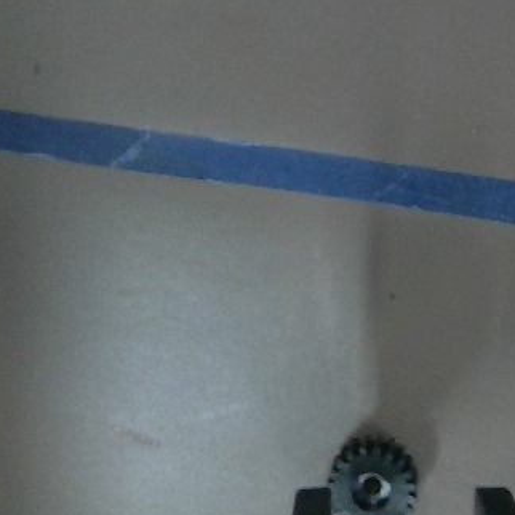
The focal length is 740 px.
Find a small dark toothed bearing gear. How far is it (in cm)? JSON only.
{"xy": [373, 477], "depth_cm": 18.6}
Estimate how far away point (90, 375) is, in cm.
18.9
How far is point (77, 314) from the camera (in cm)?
18.6
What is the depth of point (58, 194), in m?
0.181
